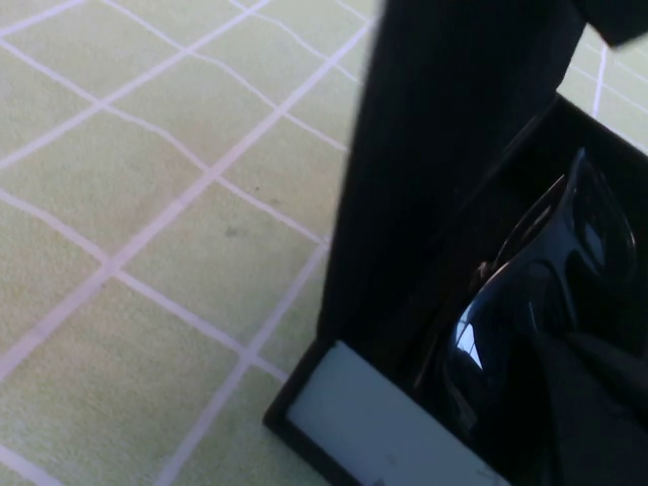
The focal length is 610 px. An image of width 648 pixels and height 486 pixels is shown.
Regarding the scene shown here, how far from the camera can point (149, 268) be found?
14.9 centimetres

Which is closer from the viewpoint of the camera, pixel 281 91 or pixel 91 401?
pixel 91 401

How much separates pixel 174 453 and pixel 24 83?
0.112 m

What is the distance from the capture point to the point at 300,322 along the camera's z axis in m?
0.156

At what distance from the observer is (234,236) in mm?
166

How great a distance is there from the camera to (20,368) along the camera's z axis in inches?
4.82

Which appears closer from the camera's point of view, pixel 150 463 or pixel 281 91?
pixel 150 463

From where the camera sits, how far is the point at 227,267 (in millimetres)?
158

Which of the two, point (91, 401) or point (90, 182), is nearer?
point (91, 401)

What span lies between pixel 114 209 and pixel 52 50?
6.4 centimetres

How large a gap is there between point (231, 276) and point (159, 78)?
0.254 ft

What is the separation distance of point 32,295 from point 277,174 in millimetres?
81

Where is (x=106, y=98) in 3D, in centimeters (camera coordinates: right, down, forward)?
(-6.2, -4.4, 18.0)

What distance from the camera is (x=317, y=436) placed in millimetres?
129

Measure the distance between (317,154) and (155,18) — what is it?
7.4 centimetres

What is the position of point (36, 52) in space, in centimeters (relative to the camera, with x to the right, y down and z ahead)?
(-8.3, -5.8, 18.1)

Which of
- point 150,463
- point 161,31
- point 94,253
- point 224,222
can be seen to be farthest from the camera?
point 161,31

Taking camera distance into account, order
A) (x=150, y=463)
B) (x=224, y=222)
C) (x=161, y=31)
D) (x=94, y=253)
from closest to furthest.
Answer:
1. (x=150, y=463)
2. (x=94, y=253)
3. (x=224, y=222)
4. (x=161, y=31)

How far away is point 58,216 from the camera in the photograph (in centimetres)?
14.7

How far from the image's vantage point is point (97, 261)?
0.472ft

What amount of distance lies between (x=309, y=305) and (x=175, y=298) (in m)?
0.035

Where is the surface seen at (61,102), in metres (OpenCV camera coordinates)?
(-0.072, -0.041, 0.172)

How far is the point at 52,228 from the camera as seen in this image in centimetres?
14.4
